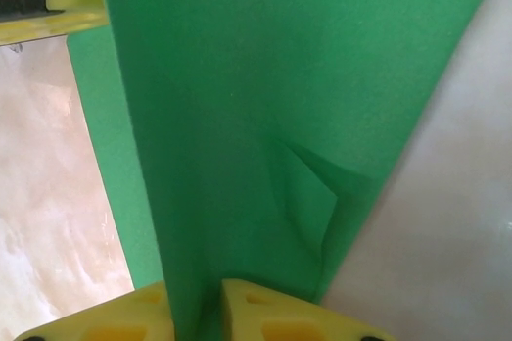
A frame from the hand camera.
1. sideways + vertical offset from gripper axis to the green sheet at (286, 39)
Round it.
2 centimeters to the right, 6 centimeters up
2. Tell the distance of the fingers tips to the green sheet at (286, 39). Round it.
about 6 centimeters
